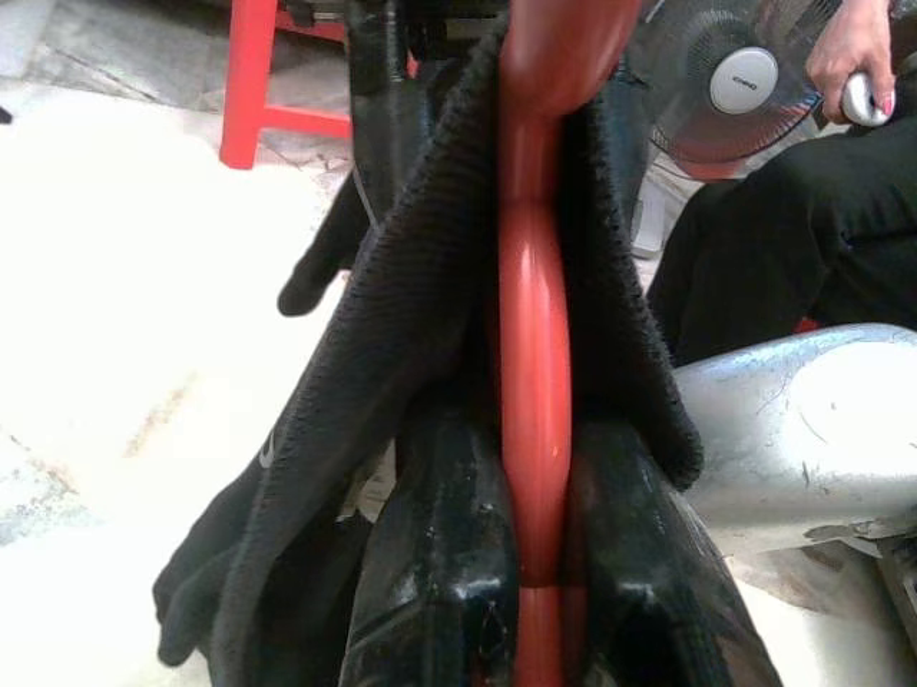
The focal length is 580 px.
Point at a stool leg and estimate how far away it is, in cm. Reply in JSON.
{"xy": [237, 136], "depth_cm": 99.8}
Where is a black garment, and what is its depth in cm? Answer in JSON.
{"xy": [810, 236], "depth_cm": 57.8}
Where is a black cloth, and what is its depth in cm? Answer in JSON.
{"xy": [396, 335], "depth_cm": 7.3}
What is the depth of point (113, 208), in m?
0.928
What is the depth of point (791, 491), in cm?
26.6
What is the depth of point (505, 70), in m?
0.062
